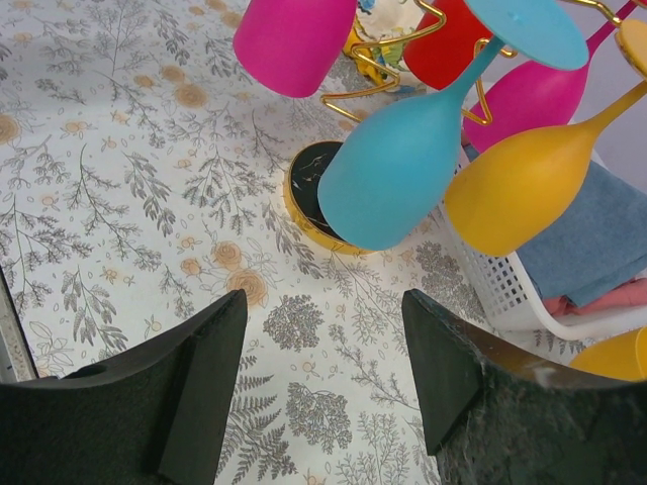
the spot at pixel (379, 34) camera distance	62.4 centimetres
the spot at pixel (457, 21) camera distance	36.9 centimetres
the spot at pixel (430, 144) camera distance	23.3 centimetres
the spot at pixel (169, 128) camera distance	45.3 centimetres
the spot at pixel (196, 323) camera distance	10.6 centimetres
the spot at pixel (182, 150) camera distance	44.6 centimetres
